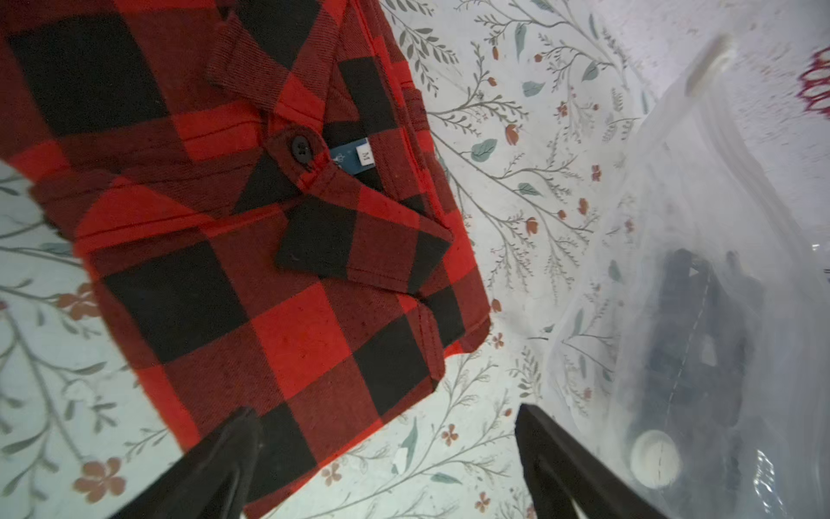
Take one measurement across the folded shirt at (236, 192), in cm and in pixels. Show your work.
Actual size: about 18.3 cm
Opposite edges: (92, 282), (413, 82)
Apparent size = sqrt((413 - 92)^2 + (282 - 82)^2) = 378 px
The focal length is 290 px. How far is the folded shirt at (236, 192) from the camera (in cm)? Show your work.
Depth = focal length * actual size / apparent size = 290 * 18.3 / 378 = 14.0 cm
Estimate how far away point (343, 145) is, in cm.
16.1
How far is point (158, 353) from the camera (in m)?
0.124
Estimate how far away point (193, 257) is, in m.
0.129
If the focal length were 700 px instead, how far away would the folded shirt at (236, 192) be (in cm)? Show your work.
Depth = focal length * actual size / apparent size = 700 * 18.3 / 378 = 33.9 cm
